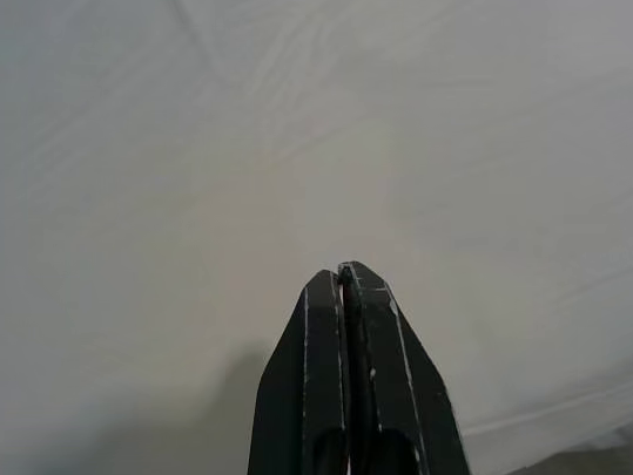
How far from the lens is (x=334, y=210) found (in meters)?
0.21

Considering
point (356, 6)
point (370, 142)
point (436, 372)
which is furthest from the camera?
point (356, 6)

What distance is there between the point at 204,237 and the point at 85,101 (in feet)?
0.45

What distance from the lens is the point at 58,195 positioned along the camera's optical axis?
0.26m

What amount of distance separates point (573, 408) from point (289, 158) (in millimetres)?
153

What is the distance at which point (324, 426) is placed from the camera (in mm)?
66

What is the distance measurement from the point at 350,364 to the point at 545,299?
0.407 ft

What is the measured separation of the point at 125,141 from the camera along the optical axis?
0.26 meters

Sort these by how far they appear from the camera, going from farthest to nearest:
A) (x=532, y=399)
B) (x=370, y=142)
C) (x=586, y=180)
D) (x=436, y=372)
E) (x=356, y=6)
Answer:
(x=356, y=6) > (x=370, y=142) > (x=586, y=180) > (x=532, y=399) > (x=436, y=372)

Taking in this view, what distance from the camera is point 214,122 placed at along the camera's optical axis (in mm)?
249

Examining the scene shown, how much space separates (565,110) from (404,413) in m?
0.18

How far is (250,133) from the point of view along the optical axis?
0.24 metres

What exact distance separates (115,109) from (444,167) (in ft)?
0.62

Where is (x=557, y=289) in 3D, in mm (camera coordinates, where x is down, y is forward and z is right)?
(19, 177, 88)

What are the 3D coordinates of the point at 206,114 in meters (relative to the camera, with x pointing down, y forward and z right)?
(-0.066, 0.253, -0.059)

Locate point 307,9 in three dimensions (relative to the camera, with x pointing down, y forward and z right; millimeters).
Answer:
(-128, 266, -5)

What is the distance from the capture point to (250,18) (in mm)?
275

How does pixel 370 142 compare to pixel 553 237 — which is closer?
pixel 553 237

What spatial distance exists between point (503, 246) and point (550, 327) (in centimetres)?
3.4

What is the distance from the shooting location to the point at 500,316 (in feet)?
0.58

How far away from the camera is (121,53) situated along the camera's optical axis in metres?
0.29

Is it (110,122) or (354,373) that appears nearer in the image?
(354,373)

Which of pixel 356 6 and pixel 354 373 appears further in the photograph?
pixel 356 6
